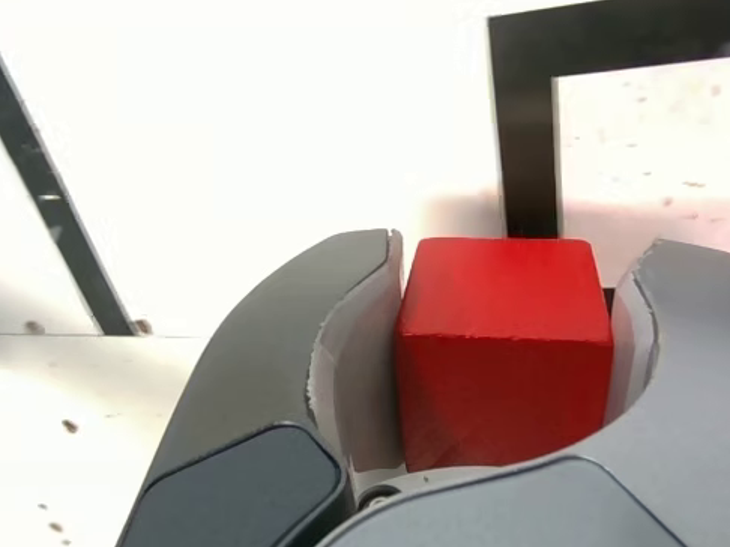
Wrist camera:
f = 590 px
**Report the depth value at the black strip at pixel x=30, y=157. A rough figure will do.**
24 cm

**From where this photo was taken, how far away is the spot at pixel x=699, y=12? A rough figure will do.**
15 cm

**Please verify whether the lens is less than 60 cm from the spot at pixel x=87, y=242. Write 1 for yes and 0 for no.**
1

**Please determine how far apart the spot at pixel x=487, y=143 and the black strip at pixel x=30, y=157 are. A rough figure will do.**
18 cm

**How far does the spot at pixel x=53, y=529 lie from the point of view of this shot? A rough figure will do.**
40 cm

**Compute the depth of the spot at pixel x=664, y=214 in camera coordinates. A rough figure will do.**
17 cm

